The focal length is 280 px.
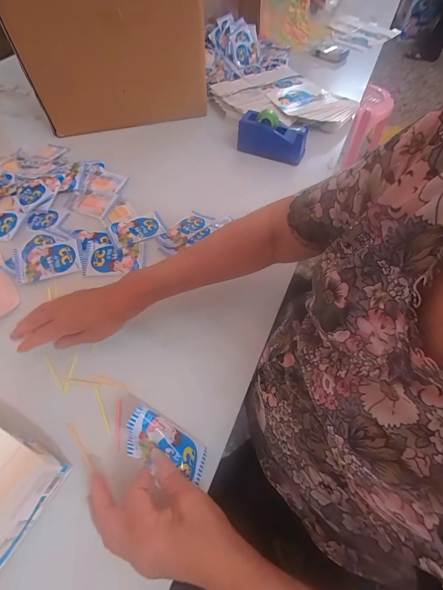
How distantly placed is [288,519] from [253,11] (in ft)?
5.139

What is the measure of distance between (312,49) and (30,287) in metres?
1.141

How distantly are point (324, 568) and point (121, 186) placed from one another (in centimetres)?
68.2

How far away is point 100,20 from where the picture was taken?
54.1 centimetres

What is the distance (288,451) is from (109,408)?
226mm

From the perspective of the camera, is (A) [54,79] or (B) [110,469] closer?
(B) [110,469]

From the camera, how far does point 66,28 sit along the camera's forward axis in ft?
1.746

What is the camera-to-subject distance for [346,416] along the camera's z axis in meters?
0.230

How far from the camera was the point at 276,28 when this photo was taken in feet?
3.247

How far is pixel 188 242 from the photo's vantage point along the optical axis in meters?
0.487

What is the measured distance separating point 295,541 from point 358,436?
0.811ft

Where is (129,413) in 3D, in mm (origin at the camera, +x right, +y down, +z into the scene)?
(-118, 152, 360)

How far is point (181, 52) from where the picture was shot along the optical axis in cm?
67.5

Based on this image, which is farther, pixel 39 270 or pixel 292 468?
pixel 39 270

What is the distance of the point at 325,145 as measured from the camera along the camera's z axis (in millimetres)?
714

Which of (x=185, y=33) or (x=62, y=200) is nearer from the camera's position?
(x=62, y=200)

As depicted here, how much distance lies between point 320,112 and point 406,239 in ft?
2.056

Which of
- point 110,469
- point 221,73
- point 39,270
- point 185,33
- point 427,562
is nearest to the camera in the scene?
point 427,562

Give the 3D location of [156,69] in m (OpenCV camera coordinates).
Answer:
(-0.159, -0.553, 0.689)

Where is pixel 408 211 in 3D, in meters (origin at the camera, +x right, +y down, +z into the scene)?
(0.146, -0.065, 0.220)

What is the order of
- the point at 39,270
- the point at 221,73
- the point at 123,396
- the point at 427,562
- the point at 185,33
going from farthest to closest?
the point at 221,73
the point at 185,33
the point at 39,270
the point at 123,396
the point at 427,562

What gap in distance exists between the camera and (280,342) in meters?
0.365

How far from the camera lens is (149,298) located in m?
0.357
